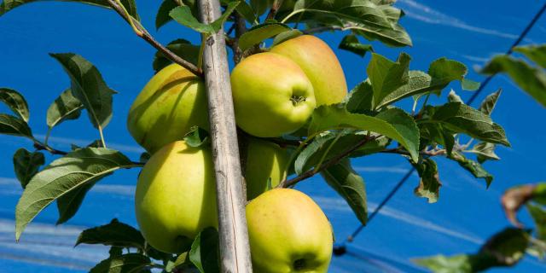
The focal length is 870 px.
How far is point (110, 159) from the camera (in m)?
0.662
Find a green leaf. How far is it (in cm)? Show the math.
Position in the image: (66, 180)
Edge pixels: (15, 211), (114, 150)
Apparent span = √((114 - 15)² + (211 - 150)²) = 116 px
Physical span ≈ 8.6 cm
Distance = focal length · physical span / apparent span = 870 · 8.6 / 116 = 64.5 cm
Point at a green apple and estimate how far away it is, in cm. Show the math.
Position in the image: (176, 196)
Edge pixels: (165, 251), (186, 144)
Apparent span = √((186 - 165)² + (251 - 144)²) = 109 px
Physical span ≈ 7.6 cm
Distance = focal length · physical span / apparent span = 870 · 7.6 / 109 = 60.7 cm
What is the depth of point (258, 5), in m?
0.713
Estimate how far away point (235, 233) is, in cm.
52.9
